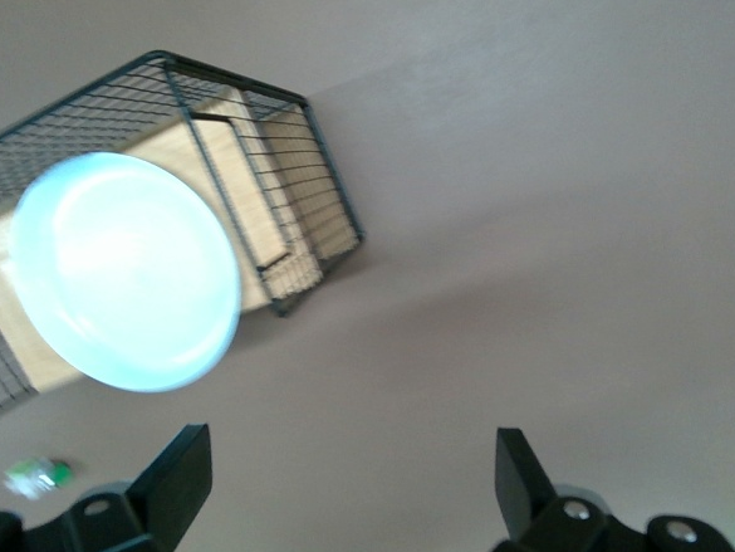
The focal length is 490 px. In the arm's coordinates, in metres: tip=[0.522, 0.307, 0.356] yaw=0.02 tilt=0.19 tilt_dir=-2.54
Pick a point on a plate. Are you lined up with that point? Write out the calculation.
Plate: at (126, 267)
Spot straight below the gripper: (429, 246)
Gap right in the picture ≈ -0.212 m
Gap up in the picture ≈ 0.017 m, ignoring height (the point only appears below the landing spot because of the viewpoint)
Picture right, in the arm's axes = (cos(yaw), sin(yaw)) = (cos(0.02), sin(0.02)) = (1.000, 0.020)
Picture up, in the arm's axes = (-sin(yaw), cos(yaw)) = (-0.020, 1.000)
Move = gap right × picture right + gap up × picture up = -0.212 × (1.000, 0.020) + 0.017 × (-0.020, 1.000) = (-0.212, 0.013) m
Target = tip + move = (0.522, 0.307) + (-0.212, 0.013) = (0.310, 0.320) m
Length of the move = √((-0.212)² + 0.013²) = 0.212 m
Lined up (within 0.02 m)? 0.212 ≥ 0.02, so no
